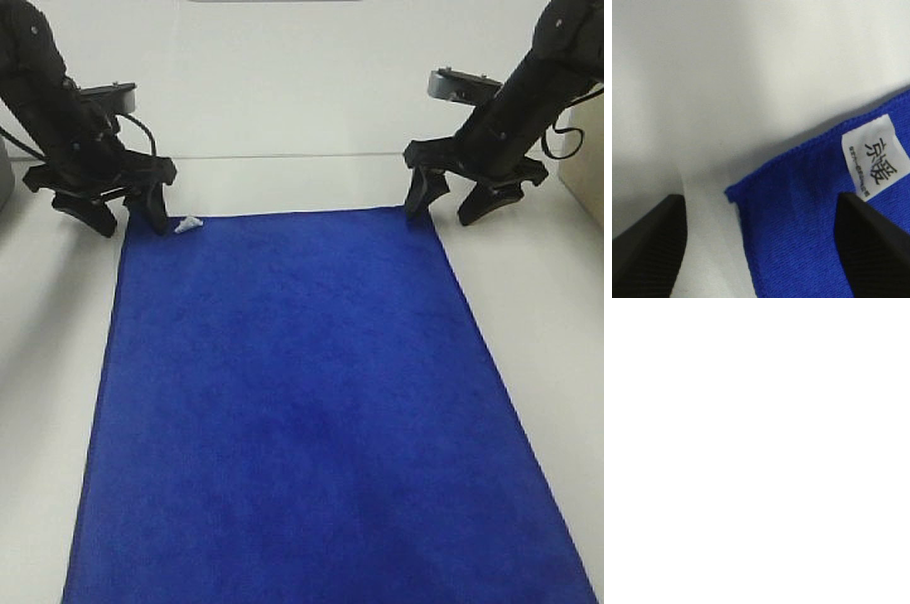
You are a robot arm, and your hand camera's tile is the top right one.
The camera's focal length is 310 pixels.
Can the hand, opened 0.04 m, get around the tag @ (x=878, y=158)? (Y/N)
Y
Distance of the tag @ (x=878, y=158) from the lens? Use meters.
0.134 m
